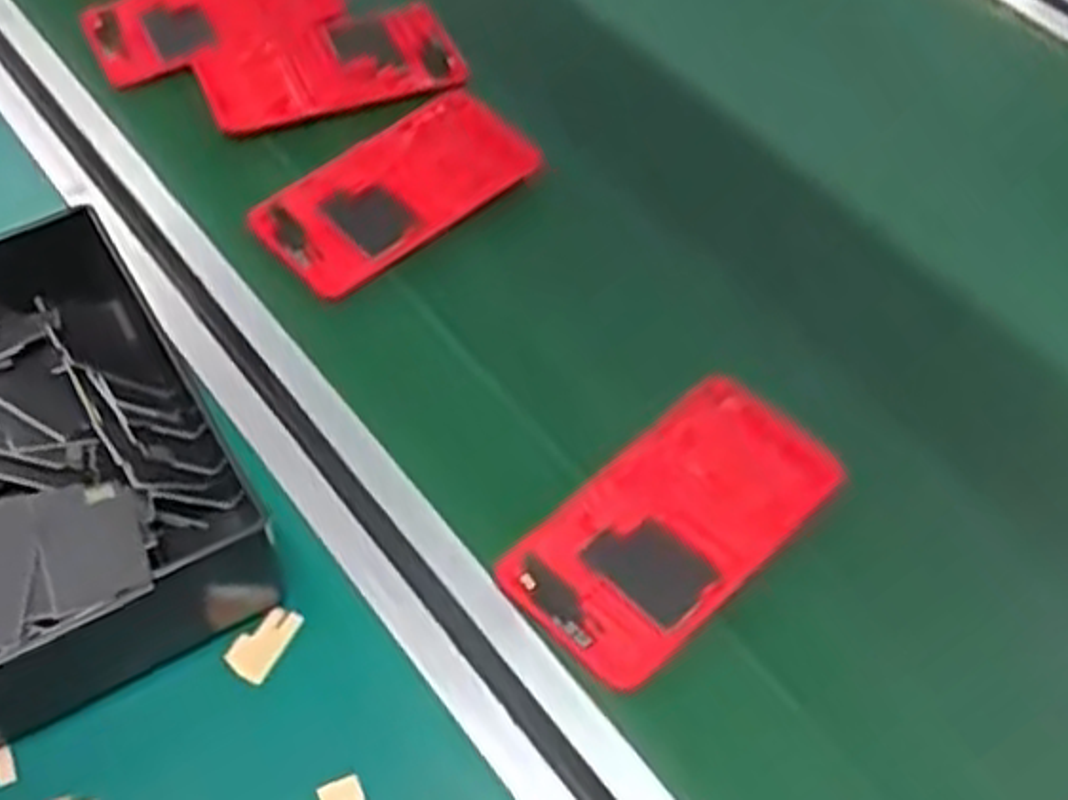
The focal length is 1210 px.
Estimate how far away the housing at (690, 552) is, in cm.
42.5
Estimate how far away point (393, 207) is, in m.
0.529
